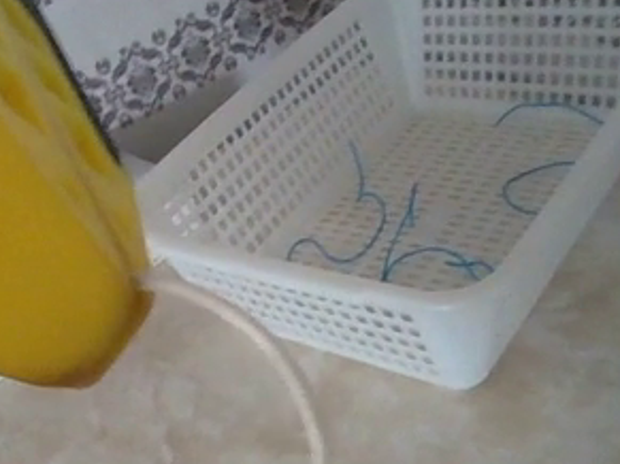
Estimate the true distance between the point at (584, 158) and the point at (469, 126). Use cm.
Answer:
24.5
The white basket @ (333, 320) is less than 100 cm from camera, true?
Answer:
Yes.
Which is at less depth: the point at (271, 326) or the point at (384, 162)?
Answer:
point at (271, 326)
